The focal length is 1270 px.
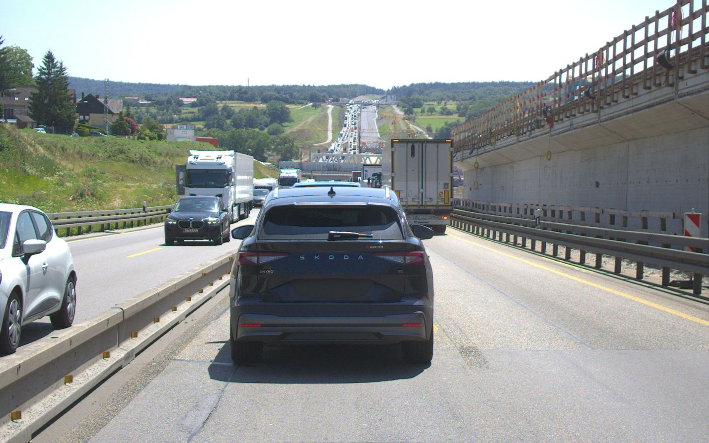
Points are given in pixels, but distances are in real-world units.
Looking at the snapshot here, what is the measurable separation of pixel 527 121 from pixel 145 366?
51.0 metres

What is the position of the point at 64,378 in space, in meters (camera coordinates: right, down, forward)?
(-2.02, 1.13, 8.88)

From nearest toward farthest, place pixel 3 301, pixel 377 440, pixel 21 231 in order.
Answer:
pixel 377 440 → pixel 3 301 → pixel 21 231

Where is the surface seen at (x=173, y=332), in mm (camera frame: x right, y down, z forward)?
(-1939, 1245, 13707)

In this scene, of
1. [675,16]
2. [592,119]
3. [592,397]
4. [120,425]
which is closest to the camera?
[120,425]

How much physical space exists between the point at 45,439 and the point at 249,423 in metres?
1.36

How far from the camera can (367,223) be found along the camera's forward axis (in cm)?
1051

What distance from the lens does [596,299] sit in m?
18.9

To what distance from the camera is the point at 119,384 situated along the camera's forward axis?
10.2 metres

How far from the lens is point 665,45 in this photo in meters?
33.0

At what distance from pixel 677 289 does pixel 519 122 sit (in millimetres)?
43208

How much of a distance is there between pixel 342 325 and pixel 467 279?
13492mm

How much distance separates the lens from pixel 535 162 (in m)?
66.8

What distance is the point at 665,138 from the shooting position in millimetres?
37947

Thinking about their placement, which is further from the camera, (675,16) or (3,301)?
(675,16)

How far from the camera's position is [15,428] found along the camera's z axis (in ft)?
24.7

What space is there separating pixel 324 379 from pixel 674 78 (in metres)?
24.2

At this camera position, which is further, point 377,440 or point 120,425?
point 120,425

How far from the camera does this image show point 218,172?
70.2 m

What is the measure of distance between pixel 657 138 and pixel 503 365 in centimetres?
2898

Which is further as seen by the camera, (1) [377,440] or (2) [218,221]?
(2) [218,221]

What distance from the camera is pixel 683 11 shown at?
104ft

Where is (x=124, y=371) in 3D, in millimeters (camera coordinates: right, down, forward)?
(-1928, 1297, 10712)
